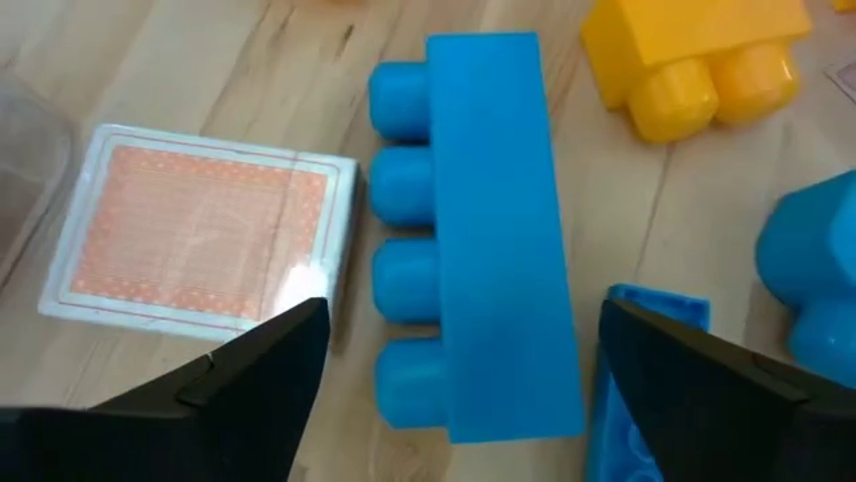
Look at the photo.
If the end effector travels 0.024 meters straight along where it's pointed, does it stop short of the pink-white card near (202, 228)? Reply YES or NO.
YES
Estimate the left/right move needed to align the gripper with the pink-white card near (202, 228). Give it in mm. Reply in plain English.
The lateral move that lines the hand up with the pink-white card near (202, 228) is 84 millimeters to the left.
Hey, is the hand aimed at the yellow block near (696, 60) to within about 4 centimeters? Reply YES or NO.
NO
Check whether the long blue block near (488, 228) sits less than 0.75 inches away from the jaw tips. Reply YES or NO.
NO
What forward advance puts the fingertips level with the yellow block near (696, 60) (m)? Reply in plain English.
Projected onto the approach axis, the distance from the fingertips to the yellow block near (696, 60) comes to 0.064 meters.
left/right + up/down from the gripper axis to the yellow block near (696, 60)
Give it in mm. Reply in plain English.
To line the gripper up with the yellow block near (696, 60) in its own frame, it should move 81 millimeters to the right and 65 millimeters up.
